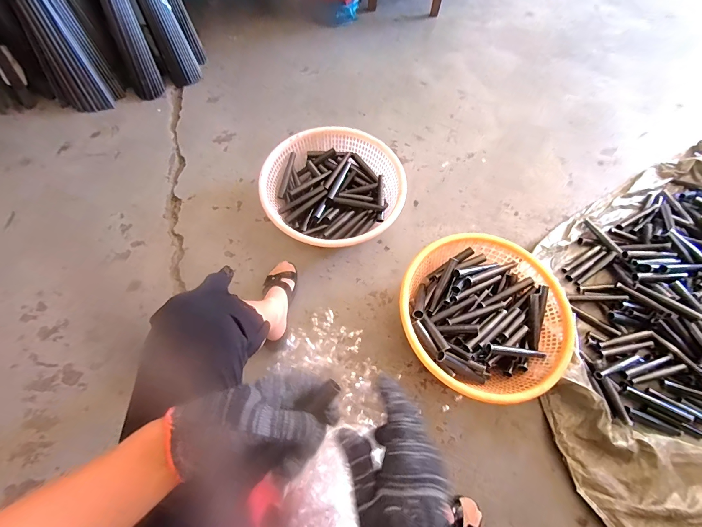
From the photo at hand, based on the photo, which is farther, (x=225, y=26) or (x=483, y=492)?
(x=225, y=26)

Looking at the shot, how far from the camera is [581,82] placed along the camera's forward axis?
1.279m

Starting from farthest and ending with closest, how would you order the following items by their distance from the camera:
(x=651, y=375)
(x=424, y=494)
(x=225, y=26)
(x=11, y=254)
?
1. (x=225, y=26)
2. (x=11, y=254)
3. (x=651, y=375)
4. (x=424, y=494)

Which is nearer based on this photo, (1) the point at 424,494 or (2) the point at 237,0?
(1) the point at 424,494

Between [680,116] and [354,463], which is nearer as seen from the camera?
[354,463]

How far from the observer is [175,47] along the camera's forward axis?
114.1cm

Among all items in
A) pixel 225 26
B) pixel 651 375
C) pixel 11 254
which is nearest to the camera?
pixel 651 375

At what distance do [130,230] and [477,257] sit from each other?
993mm

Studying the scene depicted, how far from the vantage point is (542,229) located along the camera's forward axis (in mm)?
998

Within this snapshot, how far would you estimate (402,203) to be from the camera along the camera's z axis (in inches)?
34.60

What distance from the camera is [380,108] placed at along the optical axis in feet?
3.873

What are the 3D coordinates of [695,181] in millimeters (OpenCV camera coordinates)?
(1164, -277, 1078)

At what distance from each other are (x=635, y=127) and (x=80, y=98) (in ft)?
6.540

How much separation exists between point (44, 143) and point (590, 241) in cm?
174.0

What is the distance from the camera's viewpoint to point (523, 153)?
1.137 m

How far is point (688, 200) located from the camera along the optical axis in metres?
0.982

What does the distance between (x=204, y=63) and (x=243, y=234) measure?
789 millimetres

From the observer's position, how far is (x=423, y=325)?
772 millimetres

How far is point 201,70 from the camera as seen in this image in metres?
1.229

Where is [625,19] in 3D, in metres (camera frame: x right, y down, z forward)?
(1.299, -1.151, 1.510)

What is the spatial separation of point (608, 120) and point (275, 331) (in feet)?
4.629

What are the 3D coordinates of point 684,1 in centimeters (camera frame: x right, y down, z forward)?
(167.8, -131.6, 160.6)

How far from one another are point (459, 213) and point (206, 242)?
30.88 inches
